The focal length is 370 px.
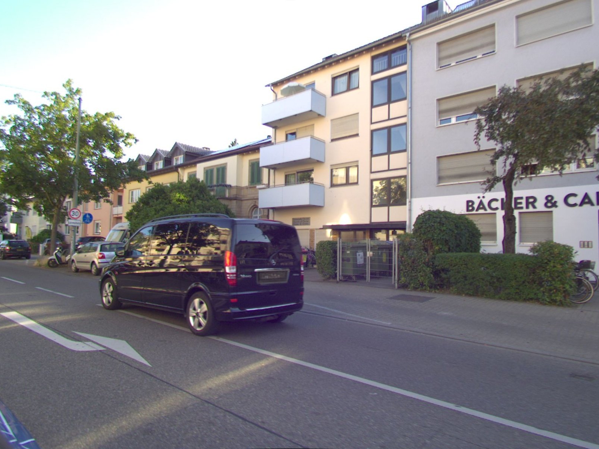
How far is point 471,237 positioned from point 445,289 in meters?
2.71

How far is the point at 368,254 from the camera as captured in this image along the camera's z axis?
40.7ft

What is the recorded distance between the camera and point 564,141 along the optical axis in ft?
24.7

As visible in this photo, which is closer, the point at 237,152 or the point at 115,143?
the point at 115,143

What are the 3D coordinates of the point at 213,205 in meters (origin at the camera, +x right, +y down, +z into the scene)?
(-5.06, -1.08, 21.85)

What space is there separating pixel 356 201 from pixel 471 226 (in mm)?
8643

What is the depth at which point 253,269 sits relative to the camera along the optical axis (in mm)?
5177

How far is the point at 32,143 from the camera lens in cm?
2078

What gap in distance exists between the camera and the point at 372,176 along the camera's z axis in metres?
20.8

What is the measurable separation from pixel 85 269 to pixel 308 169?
13.5 metres

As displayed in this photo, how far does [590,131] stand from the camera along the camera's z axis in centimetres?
783

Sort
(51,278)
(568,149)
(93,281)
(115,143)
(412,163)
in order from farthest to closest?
(115,143) → (412,163) → (51,278) → (93,281) → (568,149)

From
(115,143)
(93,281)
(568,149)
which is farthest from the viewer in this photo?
(115,143)

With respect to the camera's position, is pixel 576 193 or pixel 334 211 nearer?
pixel 576 193

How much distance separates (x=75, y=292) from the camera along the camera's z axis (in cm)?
1052

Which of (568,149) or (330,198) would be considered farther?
(330,198)

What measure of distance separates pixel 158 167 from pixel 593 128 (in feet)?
119

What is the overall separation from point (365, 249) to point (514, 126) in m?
6.49

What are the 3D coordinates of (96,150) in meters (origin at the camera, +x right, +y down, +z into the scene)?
(-11.10, -3.94, 20.24)

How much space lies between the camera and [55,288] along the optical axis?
38.1 ft

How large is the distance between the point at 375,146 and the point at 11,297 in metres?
17.9

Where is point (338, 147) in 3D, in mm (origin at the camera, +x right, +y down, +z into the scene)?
(2333, -4424, 22263)

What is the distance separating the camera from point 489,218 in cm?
1689
